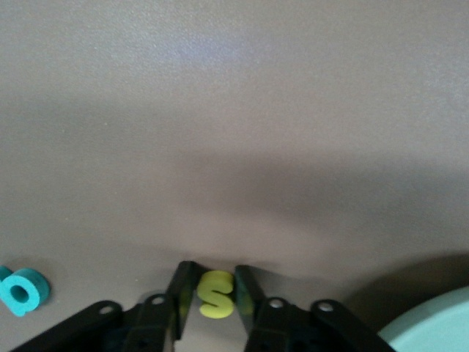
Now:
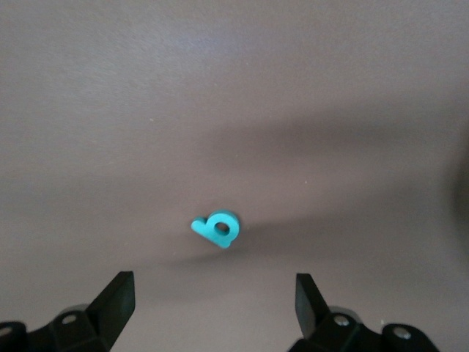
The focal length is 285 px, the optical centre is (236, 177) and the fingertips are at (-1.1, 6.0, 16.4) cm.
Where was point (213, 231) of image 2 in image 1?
[8, 293]
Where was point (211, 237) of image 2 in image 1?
[5, 299]
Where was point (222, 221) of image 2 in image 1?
[22, 285]
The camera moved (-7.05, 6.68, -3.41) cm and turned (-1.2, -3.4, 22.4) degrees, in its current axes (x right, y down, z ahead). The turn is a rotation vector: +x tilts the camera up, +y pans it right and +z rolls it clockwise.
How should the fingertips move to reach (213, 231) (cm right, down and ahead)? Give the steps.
In image 1: (8, 293)
Lens distortion: small
Without the rotation = (8, 293) rotated by (1.2, 3.4, -22.4) degrees = (93, 353)
Disparity in y = 353 − 231 = 122 px
Pixels from centre = 353 − 177 = 176 px
Depth = (focal length × move down − pixels from centre × move ahead) / disparity = (285 × 6.68 − 176 × (-3.41)) / 122 = (1903.8 − (-600.16)) / 122 = 2503.96 / 122 = 20.5 cm
Right of the camera = (x − centre x) × depth / focal length = (213 − 236) × 20.5 / 285 = -1.7 cm
Down from the camera = (y − centre y) × depth / focal length = (231 − 177) × 20.5 / 285 = 3.9 cm
Offset = (right, down, depth) − fingertips = (-1.7, 3.9, 20.5) − (-1.1, 6.0, 16.4) = (-0.6, -2.1, 4.1) cm
Between the fingers? no
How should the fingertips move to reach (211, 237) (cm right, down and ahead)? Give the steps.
In image 1: (5, 299)
Lens distortion: small
Without the rotation = (5, 299) rotated by (1.2, 3.4, -22.4) degrees = (92, 359)
Disparity in y = 359 − 237 = 122 px
Pixels from centre = 359 − 177 = 182 px
Depth = (focal length × move down − pixels from centre × move ahead) / disparity = (285 × 6.68 − 182 × (-3.41)) / 122 = (1903.8 − (-620.62)) / 122 = 2524.42 / 122 = 20.7 cm
Right of the camera = (x − centre x) × depth / focal length = (211 − 236) × 20.7 / 285 = -1.8 cm
Down from the camera = (y − centre y) × depth / focal length = (237 − 177) × 20.7 / 285 = 4.4 cm
Offset = (right, down, depth) − fingertips = (-1.8, 4.4, 20.7) − (-1.1, 6.0, 16.4) = (-0.7, -1.6, 4.3) cm
Between the fingers? no
